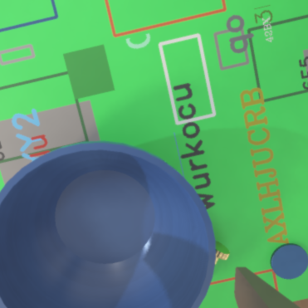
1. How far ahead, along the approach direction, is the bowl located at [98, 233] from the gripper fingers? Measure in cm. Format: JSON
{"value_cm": 4.2}
